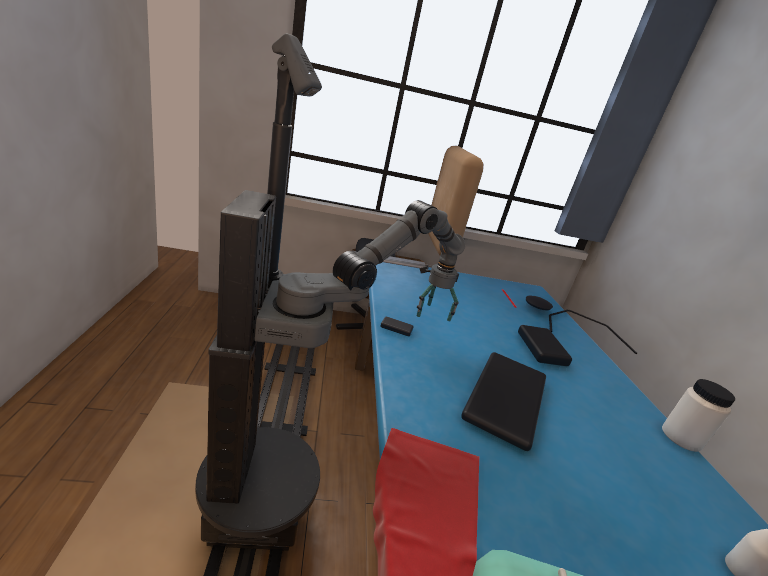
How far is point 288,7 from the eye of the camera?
7.337 feet

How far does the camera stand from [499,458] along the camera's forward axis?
1126 mm

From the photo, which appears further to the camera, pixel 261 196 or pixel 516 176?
pixel 516 176

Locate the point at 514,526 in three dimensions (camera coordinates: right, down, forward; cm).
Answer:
(31.1, 56.8, 94.4)

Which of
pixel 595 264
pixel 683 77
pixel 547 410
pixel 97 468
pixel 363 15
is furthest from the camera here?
pixel 595 264

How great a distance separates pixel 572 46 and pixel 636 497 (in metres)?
2.452

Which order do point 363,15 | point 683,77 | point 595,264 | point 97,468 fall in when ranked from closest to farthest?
1. point 97,468
2. point 363,15
3. point 683,77
4. point 595,264

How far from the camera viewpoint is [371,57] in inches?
92.49

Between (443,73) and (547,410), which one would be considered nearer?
(547,410)

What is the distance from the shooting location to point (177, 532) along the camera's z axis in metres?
1.446

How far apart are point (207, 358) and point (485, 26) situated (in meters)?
2.533

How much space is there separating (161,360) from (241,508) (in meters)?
1.234

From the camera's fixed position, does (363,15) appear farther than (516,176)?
No

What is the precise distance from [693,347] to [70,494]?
2.889 m

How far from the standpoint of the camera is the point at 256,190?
2.674m

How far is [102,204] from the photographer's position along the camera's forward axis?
7.480 feet

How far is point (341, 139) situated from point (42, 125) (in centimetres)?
148.6

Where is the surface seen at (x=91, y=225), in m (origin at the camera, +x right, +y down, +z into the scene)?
(-1.631, -0.348, 2.208)

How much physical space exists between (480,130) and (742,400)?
6.515 ft

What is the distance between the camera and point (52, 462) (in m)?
1.585

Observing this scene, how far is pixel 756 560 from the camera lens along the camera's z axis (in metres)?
0.907

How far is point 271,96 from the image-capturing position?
242.9cm

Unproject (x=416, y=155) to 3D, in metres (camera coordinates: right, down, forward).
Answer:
(0.215, -0.875, 2.615)
